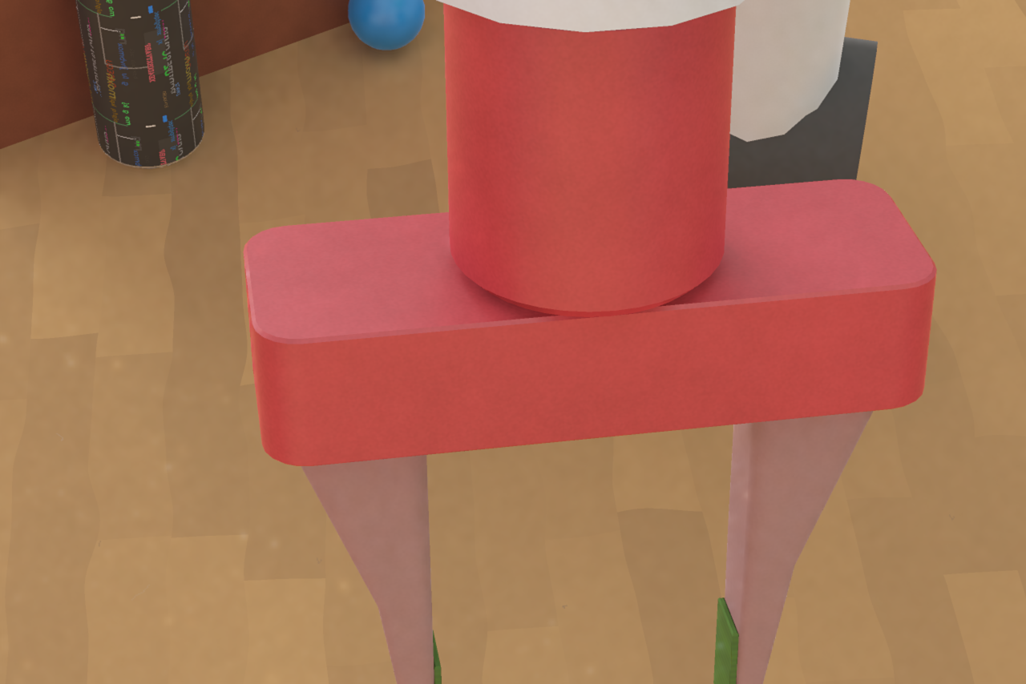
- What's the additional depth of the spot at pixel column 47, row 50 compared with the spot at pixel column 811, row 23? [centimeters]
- 18.3 centimeters farther.
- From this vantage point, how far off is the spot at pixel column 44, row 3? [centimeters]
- I'd estimate 105.9 centimeters.
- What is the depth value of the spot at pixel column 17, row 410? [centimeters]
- 98.7 centimeters, roughly.
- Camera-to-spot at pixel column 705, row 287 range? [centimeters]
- It's roughly 44.0 centimeters from the lens.
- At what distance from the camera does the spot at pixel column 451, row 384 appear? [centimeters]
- The depth is 43.5 centimeters.
